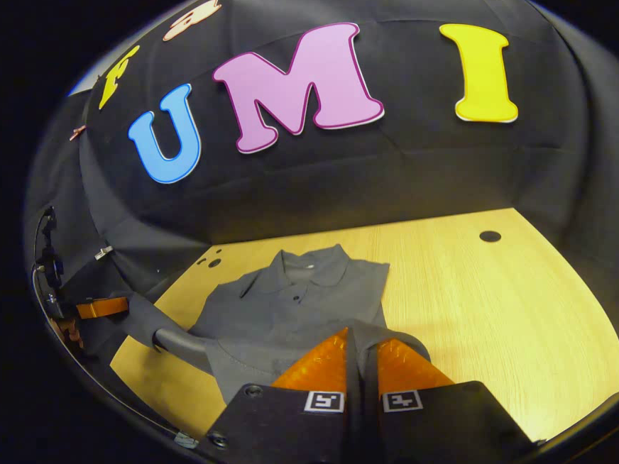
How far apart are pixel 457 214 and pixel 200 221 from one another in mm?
848

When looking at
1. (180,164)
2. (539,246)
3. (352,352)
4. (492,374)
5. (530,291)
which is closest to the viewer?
(352,352)

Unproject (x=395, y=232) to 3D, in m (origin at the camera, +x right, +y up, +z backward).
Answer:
(0.228, -0.001, -0.570)

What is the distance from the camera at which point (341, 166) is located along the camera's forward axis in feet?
1.693

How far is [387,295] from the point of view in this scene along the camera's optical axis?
0.382 m

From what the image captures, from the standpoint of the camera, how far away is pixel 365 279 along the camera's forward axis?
1.412 ft

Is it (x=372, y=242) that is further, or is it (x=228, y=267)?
(x=228, y=267)

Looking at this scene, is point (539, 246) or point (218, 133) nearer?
point (539, 246)

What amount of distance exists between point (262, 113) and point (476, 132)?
1.614 ft

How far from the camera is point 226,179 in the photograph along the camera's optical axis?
604mm

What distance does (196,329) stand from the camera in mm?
415

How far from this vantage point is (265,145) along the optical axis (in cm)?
51.1

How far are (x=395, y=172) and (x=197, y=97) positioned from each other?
0.567m

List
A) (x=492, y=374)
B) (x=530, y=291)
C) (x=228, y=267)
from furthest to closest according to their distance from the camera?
(x=228, y=267) → (x=530, y=291) → (x=492, y=374)

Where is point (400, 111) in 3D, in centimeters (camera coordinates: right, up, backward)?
(17.6, 28.9, -38.4)

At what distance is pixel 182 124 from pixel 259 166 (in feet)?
0.928

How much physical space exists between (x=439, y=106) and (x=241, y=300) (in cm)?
65.0

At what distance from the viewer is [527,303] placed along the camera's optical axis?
215 mm

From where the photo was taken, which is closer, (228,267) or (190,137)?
(190,137)

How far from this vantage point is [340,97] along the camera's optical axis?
39.4 cm

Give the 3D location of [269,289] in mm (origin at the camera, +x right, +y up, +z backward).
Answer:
(-99, -152, -520)

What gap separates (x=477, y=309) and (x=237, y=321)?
0.444m

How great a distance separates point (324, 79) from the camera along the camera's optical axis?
0.373 meters
